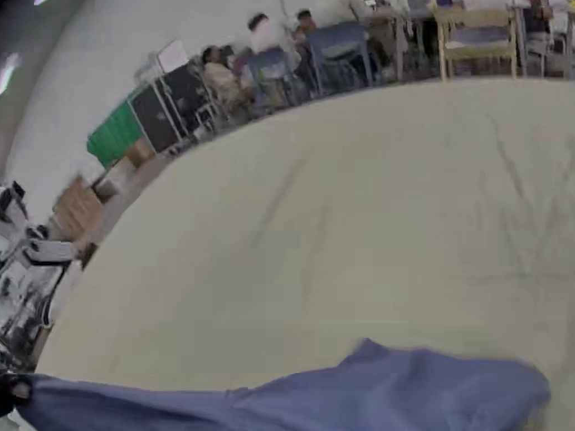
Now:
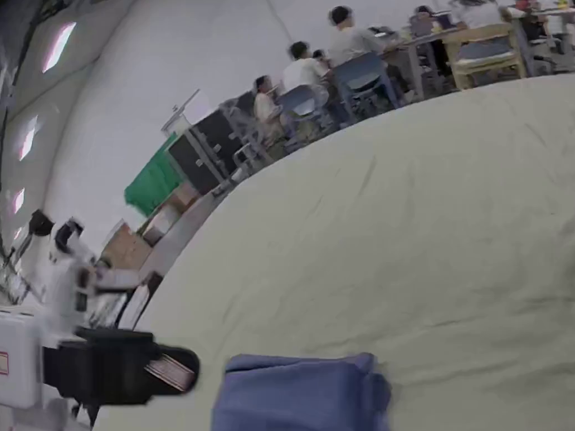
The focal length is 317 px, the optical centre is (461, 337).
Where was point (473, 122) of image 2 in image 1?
[425, 131]
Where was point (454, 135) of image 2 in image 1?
[393, 149]
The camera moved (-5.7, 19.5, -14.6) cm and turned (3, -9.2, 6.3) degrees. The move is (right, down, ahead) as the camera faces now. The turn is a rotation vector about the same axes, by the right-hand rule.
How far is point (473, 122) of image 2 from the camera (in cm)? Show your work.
Same point in image 1: (425, 131)
Lens distortion: too large to triangulate
Estimated depth ≈ 70.5 cm
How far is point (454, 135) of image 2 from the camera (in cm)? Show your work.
Same point in image 1: (393, 149)
Lens distortion: too large to triangulate
Estimated depth ≈ 67.7 cm
